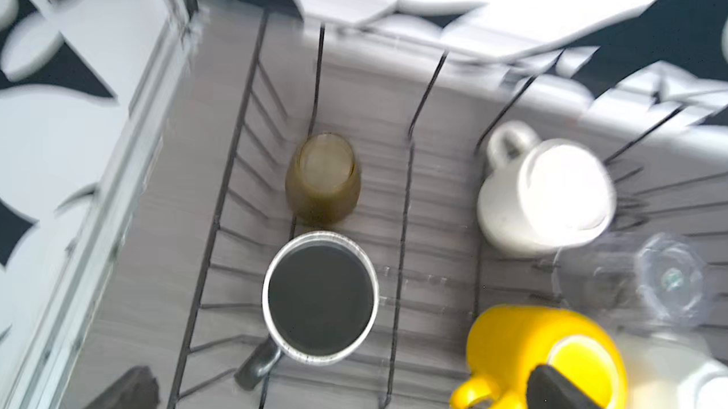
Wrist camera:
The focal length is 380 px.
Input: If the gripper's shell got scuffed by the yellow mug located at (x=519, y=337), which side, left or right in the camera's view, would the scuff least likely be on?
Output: left
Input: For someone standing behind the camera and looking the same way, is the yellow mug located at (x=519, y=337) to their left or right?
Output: right
